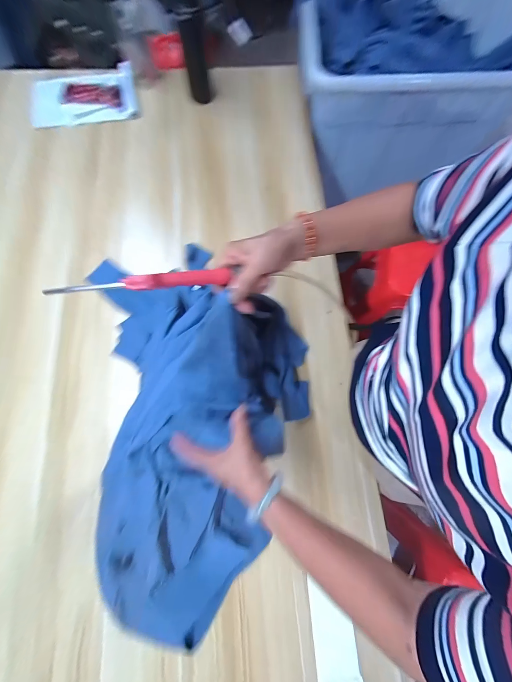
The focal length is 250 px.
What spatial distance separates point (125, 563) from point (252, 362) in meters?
0.433

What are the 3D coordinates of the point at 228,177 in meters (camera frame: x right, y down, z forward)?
(-0.114, -0.666, 1.020)

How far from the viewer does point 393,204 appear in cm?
33.0

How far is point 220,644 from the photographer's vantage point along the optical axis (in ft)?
1.559

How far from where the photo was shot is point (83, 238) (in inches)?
29.85

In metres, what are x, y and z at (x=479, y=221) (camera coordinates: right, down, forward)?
(0.185, -0.099, 0.207)

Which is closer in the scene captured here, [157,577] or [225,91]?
[157,577]

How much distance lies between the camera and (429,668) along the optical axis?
215mm

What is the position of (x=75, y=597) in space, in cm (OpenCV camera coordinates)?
(-41.4, 58.9, 57.5)

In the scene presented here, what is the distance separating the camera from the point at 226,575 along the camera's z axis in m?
0.465

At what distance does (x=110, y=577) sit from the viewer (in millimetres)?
450

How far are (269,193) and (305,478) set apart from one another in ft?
3.728

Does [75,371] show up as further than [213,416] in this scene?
Yes

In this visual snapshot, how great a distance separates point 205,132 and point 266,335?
0.815 metres

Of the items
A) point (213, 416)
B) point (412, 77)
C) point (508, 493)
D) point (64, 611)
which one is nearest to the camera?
point (508, 493)

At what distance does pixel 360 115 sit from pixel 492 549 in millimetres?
1120

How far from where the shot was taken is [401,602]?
246 mm

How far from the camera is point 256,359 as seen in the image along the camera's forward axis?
0.476m

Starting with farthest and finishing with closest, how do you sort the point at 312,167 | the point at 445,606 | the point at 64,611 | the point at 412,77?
the point at 312,167 → the point at 412,77 → the point at 64,611 → the point at 445,606

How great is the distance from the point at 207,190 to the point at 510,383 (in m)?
1.088

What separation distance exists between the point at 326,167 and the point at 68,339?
115.7 centimetres

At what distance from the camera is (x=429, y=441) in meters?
0.241
